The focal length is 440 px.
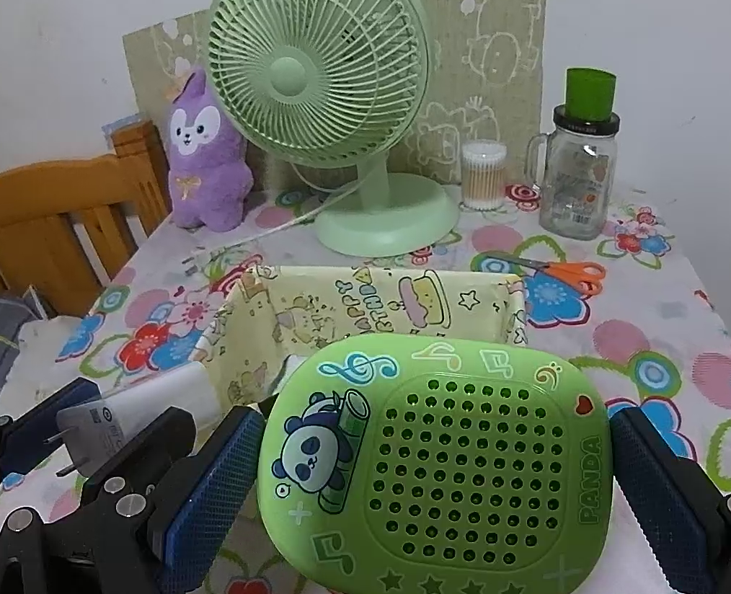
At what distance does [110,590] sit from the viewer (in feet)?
0.170

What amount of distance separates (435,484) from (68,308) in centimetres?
109.0

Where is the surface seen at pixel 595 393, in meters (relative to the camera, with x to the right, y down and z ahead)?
(0.061, 0.026, 0.106)

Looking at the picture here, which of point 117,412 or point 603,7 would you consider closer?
point 117,412

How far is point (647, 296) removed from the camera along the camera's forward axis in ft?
1.225

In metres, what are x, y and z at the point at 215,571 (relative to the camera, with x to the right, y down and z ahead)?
(-0.108, 0.181, 0.245)

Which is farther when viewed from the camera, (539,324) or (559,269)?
(559,269)

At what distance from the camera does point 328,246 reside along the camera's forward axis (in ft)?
1.666

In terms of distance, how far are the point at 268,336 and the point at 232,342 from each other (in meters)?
0.048

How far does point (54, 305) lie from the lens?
901 mm

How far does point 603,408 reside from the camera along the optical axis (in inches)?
4.05

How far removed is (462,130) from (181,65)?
0.420 m

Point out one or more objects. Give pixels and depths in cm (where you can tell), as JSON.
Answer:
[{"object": "charger", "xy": [138, 420]}, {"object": "tabletop", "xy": [679, 359], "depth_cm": 30.9}, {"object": "wooden chair", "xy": [52, 222]}, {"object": "green panda case", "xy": [441, 471], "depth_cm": 10.2}, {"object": "storage box", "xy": [369, 298], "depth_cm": 30.9}]

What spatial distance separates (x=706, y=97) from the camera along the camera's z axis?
430mm

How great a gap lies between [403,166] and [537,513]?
56.1 cm

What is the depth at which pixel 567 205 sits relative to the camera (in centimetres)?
43.3

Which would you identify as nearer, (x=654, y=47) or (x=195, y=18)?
(x=654, y=47)

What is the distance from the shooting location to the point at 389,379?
0.117 metres
